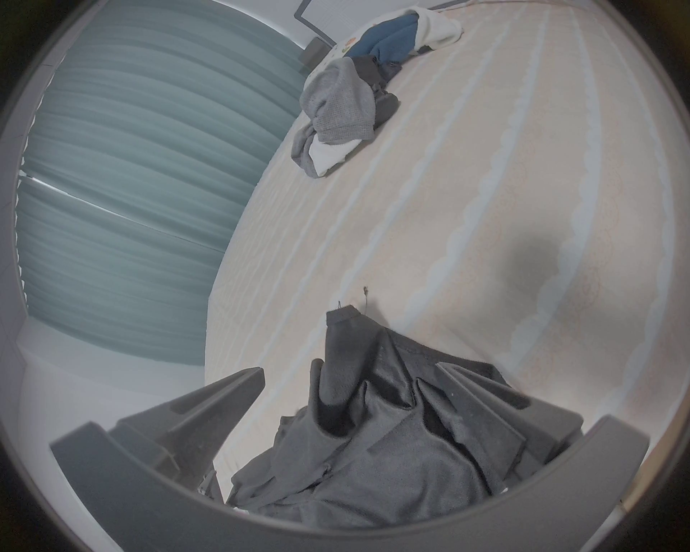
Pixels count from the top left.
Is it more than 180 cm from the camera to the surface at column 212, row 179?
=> No.
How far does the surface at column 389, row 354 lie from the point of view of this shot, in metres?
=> About 0.145 m.
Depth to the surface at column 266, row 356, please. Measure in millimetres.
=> About 298 mm.
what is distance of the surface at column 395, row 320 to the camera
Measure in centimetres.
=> About 15.3 cm.
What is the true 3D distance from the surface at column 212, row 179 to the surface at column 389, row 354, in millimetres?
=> About 1562 mm.
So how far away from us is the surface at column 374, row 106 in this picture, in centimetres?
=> About 21.6 cm.
